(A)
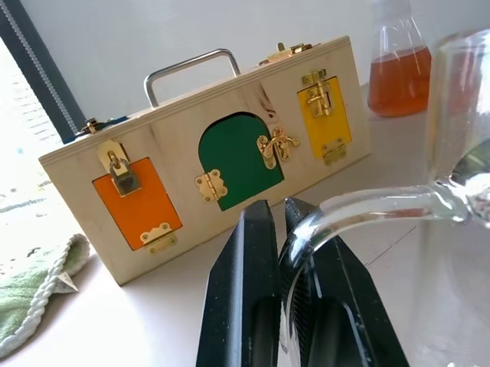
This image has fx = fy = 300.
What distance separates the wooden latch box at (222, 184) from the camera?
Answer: About 28.3 centimeters
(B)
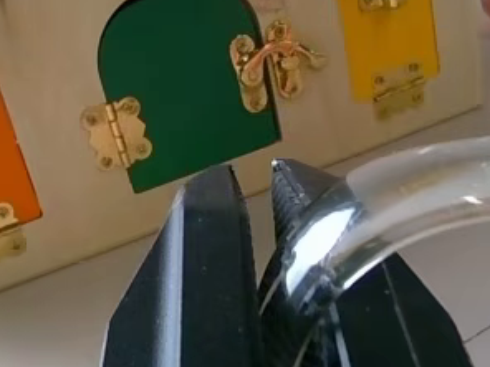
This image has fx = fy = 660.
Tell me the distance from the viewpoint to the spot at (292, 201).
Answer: About 8.0 centimeters
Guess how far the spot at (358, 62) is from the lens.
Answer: About 30.6 centimeters
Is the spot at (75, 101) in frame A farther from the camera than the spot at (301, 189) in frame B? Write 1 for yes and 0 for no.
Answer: 1
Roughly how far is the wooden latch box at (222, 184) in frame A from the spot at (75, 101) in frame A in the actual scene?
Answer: About 47.2 centimeters
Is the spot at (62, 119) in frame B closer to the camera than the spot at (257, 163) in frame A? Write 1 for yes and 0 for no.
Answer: 1
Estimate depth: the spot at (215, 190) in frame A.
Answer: About 28.1 centimeters
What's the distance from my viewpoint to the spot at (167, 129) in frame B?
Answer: About 27.4 centimeters
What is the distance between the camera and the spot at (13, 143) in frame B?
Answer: About 24.8 centimeters
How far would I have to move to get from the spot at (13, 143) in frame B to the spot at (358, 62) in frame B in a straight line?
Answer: About 16.0 centimeters
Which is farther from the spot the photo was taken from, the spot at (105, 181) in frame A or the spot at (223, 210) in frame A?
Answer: The spot at (223, 210) in frame A
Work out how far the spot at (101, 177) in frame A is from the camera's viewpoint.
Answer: About 24.2 centimeters
